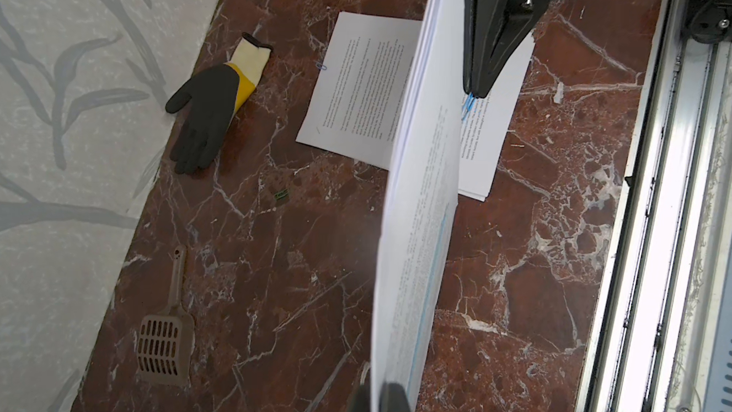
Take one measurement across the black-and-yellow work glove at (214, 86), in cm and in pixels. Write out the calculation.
Physical size ≈ 23.9 cm
Edge pixels: (173, 160), (246, 33)
Size in pixels = √((246 - 173)² + (160 - 33)²) = 146 px
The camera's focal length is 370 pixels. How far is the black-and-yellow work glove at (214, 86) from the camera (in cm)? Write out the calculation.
Depth = focal length × physical size / size in pixels = 370 × 23.9 / 146 = 60.6 cm
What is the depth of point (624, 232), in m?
0.420
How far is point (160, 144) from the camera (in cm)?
68.6
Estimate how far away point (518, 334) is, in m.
0.431
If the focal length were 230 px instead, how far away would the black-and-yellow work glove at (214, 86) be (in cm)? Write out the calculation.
Depth = focal length × physical size / size in pixels = 230 × 23.9 / 146 = 37.7 cm
